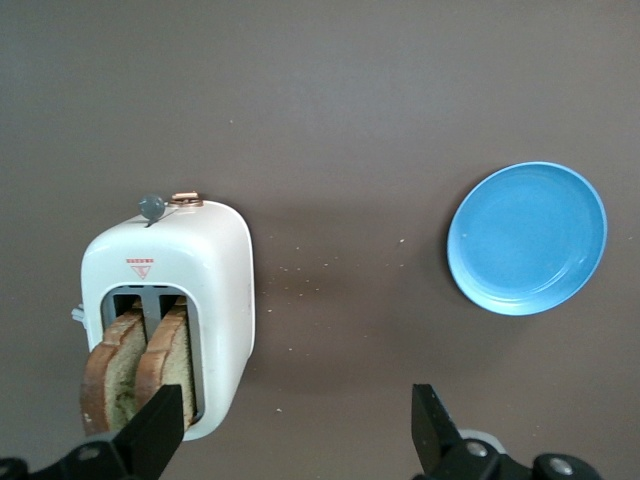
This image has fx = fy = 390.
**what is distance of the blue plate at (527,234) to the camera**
It's 49.6 centimetres away.

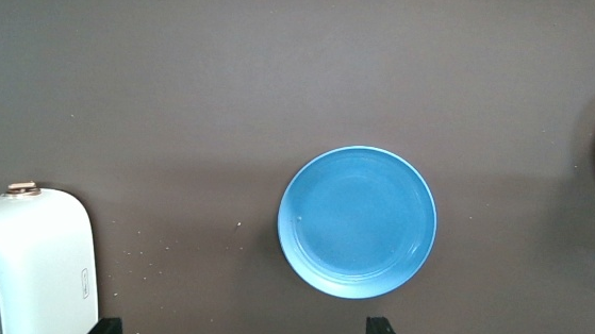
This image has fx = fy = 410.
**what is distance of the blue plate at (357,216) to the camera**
It's 53.4 centimetres away.

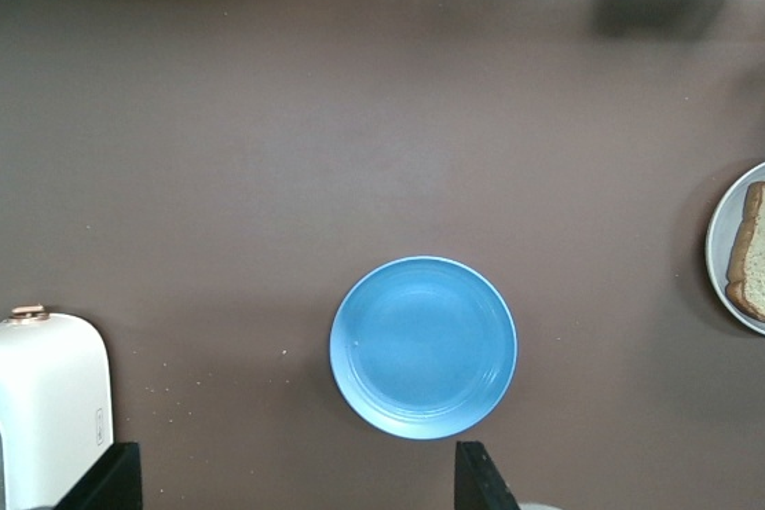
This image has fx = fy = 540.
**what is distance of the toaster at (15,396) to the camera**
It's 43.7 centimetres away.

